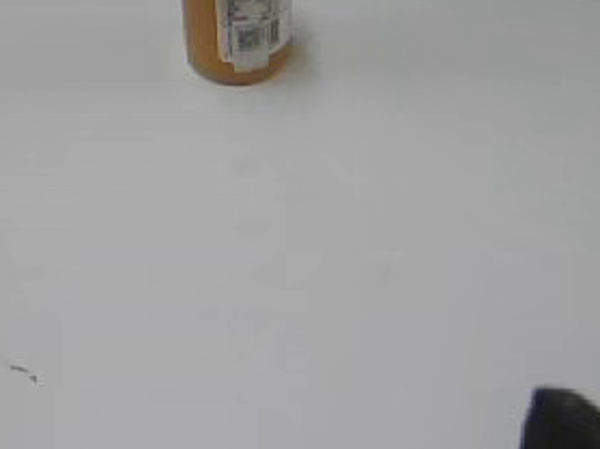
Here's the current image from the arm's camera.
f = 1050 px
> Camera distance of the spot at <321, 13>? Tell me briefly.
I'd estimate 54.3 centimetres.
> How far from the camera would you say the spot at <426, 71> is? Tell me briefly.
The depth is 51.6 centimetres.
> Tell me how far into the scene the spot at <196, 355> sits, measured from the camera. Tell me briefly.
About 40.4 centimetres from the camera.
> Find the distance between the spot at <386, 288> and the spot at <224, 394>. Tell me briefly.
roughly 8.1 centimetres
> what is distance of the spot at <386, 288> to the camera
Tell me briefly.
I'd estimate 42.8 centimetres.
> Please tell me whether the spot at <377, 187> or the spot at <224, 394> is farther from the camera. Tell me briefly.
I'd go with the spot at <377, 187>.
> the depth at the spot at <381, 222>? Tell me briefly.
45.1 centimetres or so.
> How far are the spot at <321, 13> and the spot at <196, 355> from each other? Tell me briefly.
Around 21.8 centimetres, point to point.
